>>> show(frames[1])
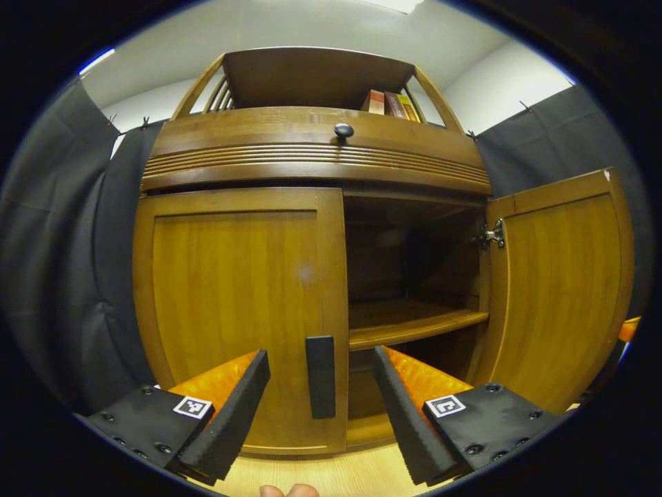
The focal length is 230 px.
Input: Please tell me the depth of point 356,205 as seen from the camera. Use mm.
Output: 308
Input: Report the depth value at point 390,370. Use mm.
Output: 110
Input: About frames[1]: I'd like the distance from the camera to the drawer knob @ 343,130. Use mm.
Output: 244
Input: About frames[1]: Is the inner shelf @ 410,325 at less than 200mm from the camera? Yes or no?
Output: No
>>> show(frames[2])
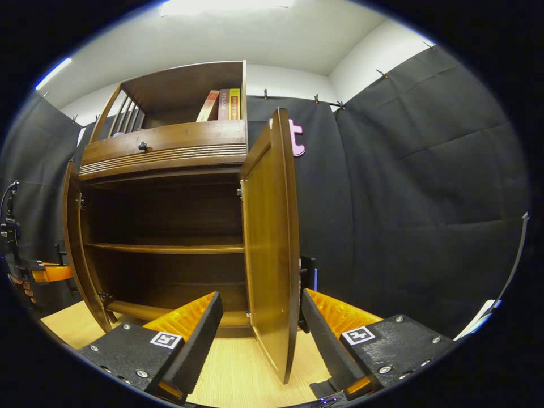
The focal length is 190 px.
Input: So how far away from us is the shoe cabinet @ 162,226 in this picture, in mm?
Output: 738
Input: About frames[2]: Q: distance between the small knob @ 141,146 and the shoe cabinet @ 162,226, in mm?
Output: 498
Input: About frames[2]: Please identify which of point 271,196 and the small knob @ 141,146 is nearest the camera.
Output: point 271,196
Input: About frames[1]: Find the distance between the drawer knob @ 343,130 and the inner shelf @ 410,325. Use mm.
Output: 341
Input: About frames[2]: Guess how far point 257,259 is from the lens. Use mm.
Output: 313
